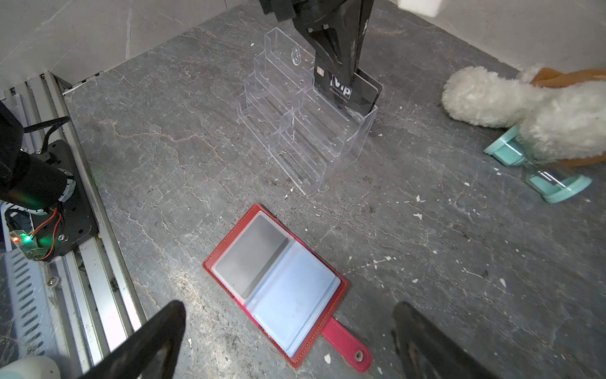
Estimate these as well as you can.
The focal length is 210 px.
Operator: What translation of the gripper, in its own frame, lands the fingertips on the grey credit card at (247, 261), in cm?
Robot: left: 5cm, down: 11cm and forward: 14cm
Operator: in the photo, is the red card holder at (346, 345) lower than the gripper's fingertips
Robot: yes
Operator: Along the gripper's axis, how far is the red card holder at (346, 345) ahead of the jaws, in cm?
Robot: 7cm
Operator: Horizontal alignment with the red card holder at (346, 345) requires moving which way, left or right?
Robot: right
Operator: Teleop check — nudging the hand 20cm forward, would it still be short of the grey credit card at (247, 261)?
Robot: no
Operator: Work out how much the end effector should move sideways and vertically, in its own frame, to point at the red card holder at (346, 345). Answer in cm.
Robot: right: 6cm and down: 15cm
